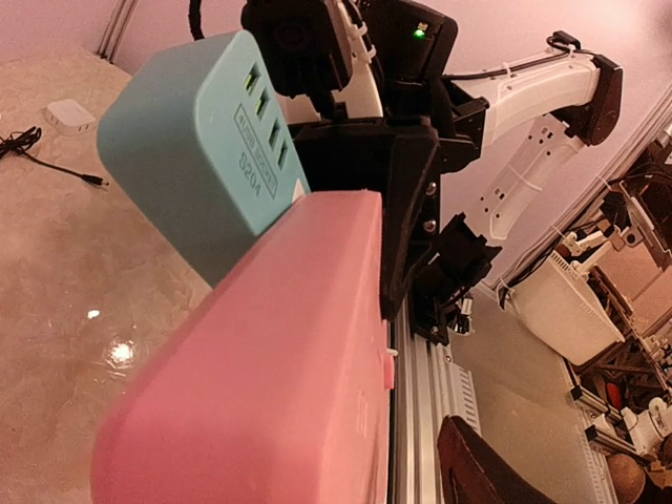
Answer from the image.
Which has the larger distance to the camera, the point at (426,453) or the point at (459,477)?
The point at (426,453)

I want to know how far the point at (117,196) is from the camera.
Approximately 35.3 centimetres

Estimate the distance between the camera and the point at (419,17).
Approximately 19.2 centimetres

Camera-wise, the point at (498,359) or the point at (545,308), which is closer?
The point at (498,359)

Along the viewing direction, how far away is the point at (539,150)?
Approximately 42.9 centimetres

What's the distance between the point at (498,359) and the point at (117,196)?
Approximately 62.3 centimetres

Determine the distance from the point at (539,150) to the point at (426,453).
Approximately 39.6 centimetres

